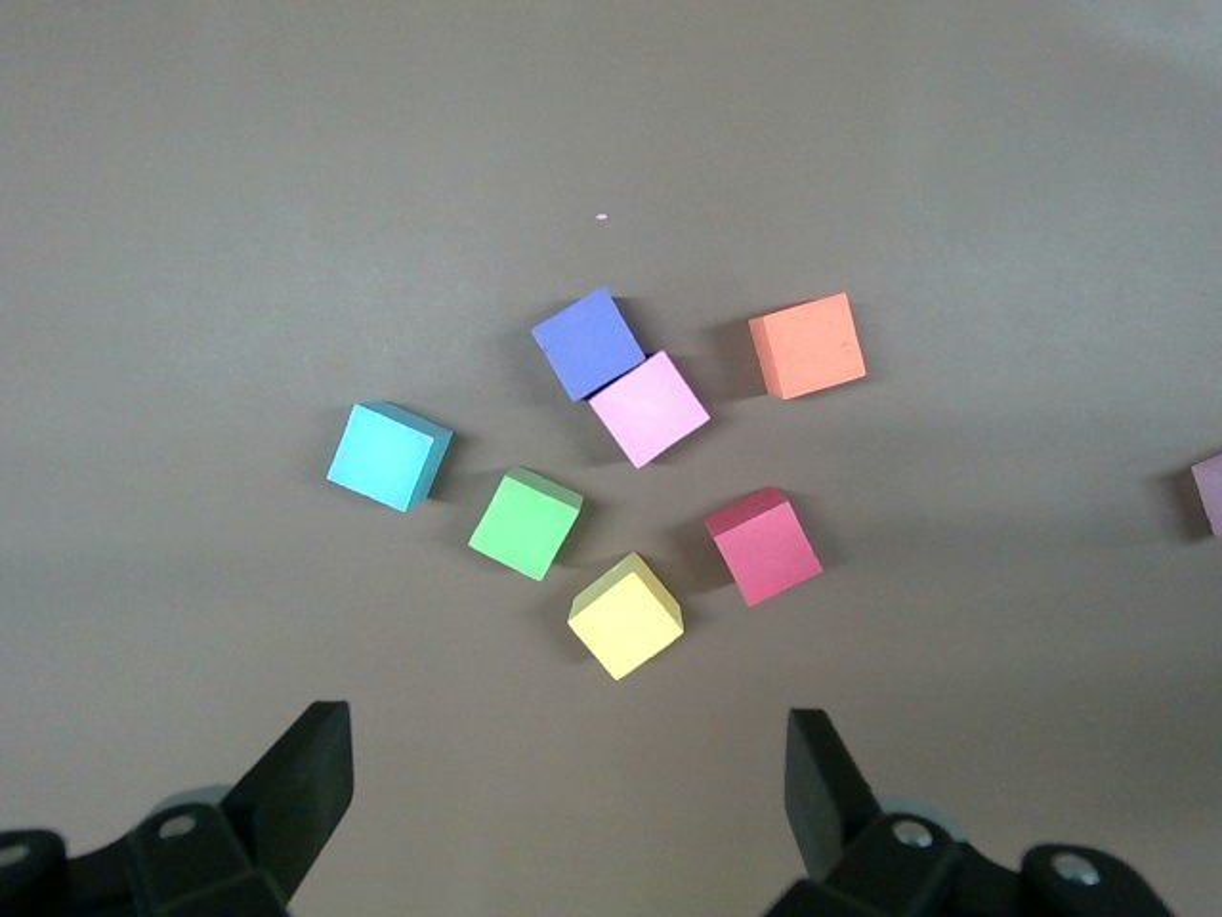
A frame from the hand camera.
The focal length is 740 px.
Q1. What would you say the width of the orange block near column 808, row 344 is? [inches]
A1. 2.7 inches

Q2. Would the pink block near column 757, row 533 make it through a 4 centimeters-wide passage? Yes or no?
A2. no

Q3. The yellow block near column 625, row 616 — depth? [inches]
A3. 21.5 inches

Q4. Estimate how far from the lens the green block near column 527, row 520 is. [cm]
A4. 53.5 centimeters

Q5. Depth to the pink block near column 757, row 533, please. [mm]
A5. 536 millimeters

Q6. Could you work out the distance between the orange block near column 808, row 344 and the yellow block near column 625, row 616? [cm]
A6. 23.5 centimeters

